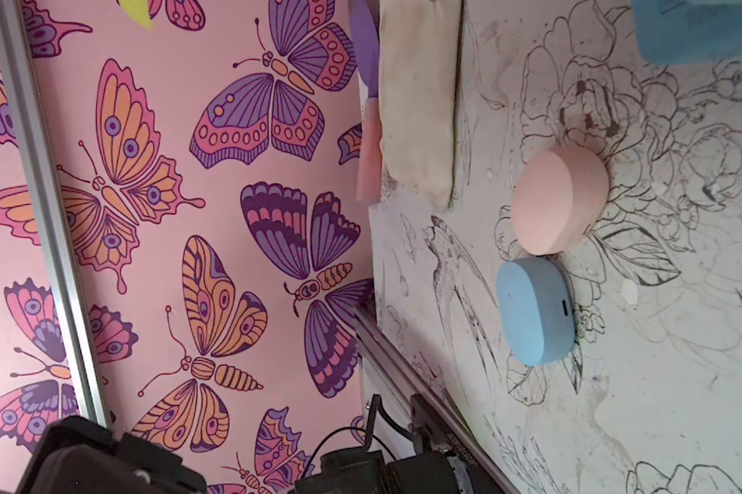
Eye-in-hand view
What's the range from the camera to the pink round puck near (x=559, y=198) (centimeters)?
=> Roughly 25.5 cm
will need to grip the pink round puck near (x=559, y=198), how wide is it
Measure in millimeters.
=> Roughly 43 mm
